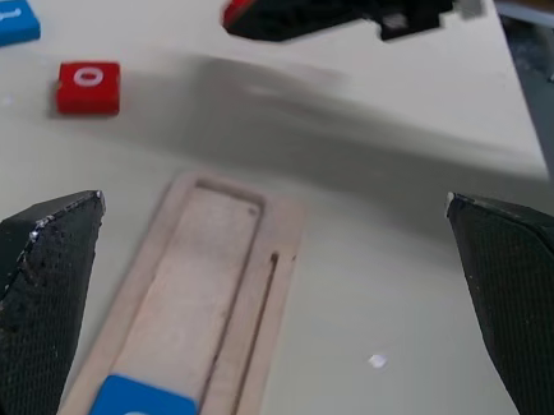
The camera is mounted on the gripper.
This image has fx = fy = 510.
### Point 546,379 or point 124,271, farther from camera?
point 124,271

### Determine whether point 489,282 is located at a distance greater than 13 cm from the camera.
no

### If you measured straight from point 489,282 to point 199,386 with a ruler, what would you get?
11.0 cm

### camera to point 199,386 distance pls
16.9 cm

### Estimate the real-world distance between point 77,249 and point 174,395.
9.3 cm

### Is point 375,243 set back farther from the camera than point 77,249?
yes

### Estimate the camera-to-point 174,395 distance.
16.2 cm

